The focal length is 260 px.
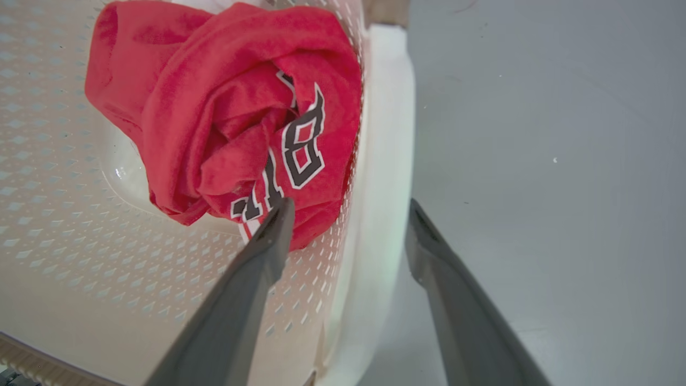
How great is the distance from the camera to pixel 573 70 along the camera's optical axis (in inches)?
7.24

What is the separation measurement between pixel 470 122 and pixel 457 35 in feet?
0.210

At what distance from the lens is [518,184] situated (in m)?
0.213

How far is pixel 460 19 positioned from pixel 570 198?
0.165 m

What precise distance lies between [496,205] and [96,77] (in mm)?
309

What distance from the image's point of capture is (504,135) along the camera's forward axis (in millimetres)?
205

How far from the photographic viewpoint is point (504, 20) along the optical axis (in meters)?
0.182

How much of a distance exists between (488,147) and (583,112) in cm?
7.0

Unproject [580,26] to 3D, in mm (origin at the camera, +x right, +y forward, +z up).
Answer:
(167, 175, 115)

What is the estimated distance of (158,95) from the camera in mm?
146

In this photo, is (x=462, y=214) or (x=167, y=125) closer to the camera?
(x=167, y=125)

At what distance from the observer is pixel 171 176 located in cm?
16.1

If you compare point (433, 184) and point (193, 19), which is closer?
point (193, 19)

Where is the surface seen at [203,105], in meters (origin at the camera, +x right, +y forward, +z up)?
(-0.075, 0.145, 0.047)

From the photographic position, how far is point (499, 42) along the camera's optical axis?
187 mm

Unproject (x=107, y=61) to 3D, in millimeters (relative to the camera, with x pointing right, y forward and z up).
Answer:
(-153, 168, 84)

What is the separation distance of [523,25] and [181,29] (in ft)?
0.739

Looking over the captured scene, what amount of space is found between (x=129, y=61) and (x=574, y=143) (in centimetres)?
31.3

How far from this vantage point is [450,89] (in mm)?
202

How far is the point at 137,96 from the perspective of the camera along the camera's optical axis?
0.158 m
